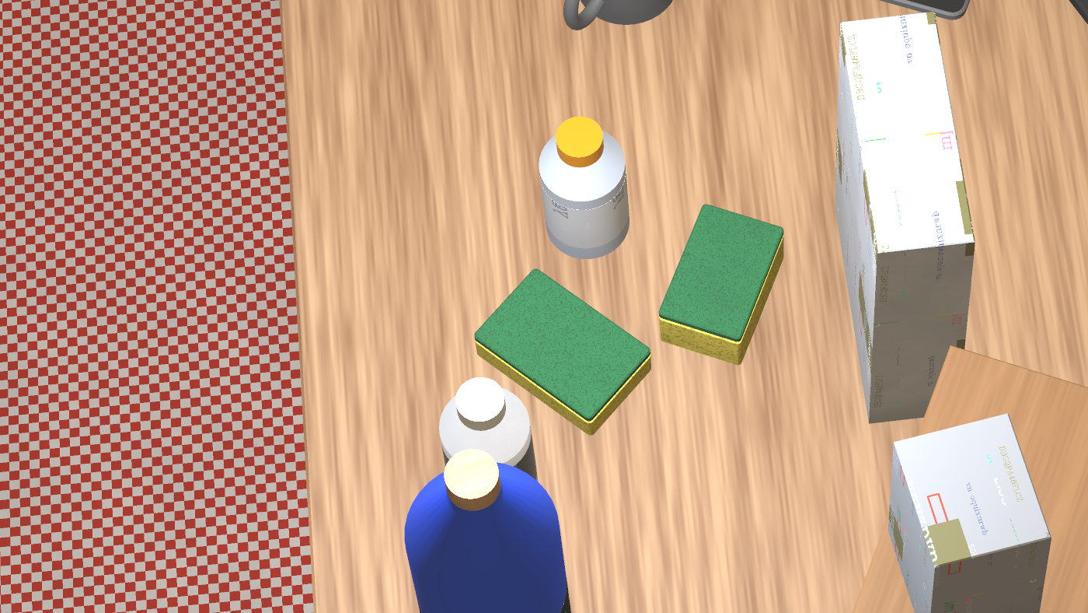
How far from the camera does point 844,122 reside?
226.0 centimetres

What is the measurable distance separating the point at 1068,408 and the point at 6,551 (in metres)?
1.447

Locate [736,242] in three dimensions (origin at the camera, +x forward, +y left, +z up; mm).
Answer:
(2361, -124, 41)

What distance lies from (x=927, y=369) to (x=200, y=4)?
1.462 m

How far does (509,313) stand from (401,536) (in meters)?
0.161

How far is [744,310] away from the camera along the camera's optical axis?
2338mm

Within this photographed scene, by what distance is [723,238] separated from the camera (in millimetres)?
2363

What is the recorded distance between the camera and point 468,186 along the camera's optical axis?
243.7 centimetres

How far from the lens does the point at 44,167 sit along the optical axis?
350.5 cm

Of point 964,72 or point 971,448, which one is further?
point 964,72

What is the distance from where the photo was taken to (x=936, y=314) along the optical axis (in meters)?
2.213

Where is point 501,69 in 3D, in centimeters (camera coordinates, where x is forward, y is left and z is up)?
(247.7, 2.9, 16.0)

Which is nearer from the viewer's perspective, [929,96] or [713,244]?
[929,96]

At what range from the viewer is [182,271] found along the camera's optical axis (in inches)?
135.63

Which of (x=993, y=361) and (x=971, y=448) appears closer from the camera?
(x=971, y=448)

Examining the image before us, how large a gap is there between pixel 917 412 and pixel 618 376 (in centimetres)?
19.2

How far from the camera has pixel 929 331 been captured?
2.232 m
